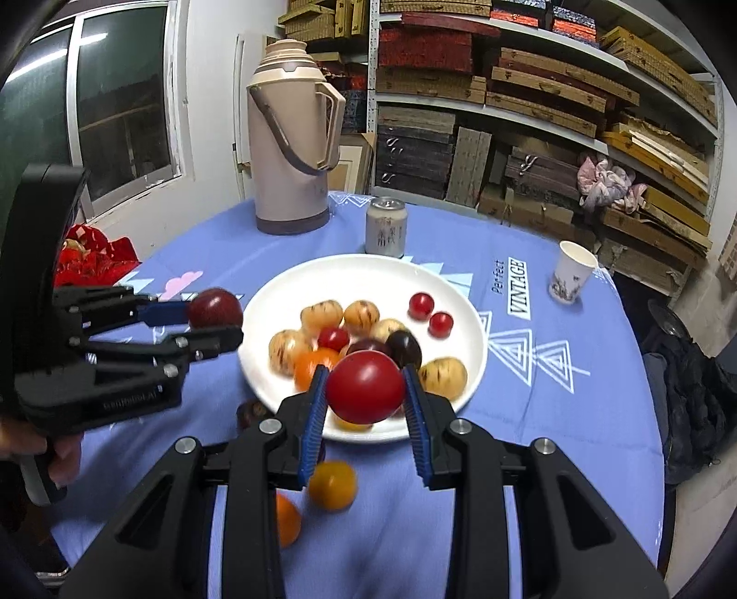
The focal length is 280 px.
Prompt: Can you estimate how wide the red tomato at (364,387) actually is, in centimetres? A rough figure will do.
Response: 3 centimetres

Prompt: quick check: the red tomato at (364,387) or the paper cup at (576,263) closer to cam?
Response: the red tomato

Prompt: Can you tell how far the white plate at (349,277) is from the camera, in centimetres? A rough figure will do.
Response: 38 centimetres

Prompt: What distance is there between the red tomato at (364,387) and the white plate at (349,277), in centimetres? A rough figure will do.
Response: 28 centimetres

